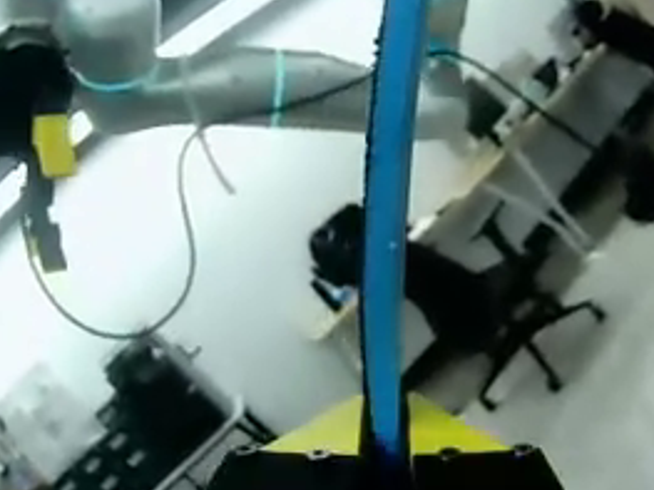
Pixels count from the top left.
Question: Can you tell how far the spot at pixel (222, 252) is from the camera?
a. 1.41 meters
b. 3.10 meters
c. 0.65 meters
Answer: b.

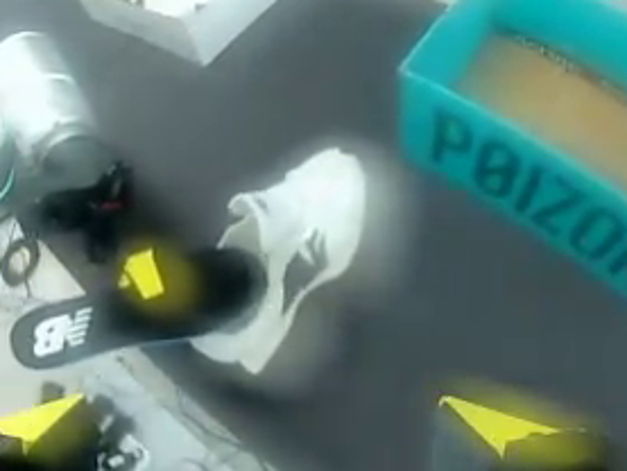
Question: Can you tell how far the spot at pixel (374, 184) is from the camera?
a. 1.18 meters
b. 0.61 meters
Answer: b.

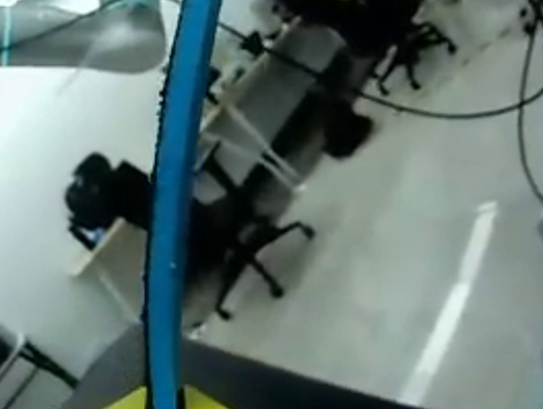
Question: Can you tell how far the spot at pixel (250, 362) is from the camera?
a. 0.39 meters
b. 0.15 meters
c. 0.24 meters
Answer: a.

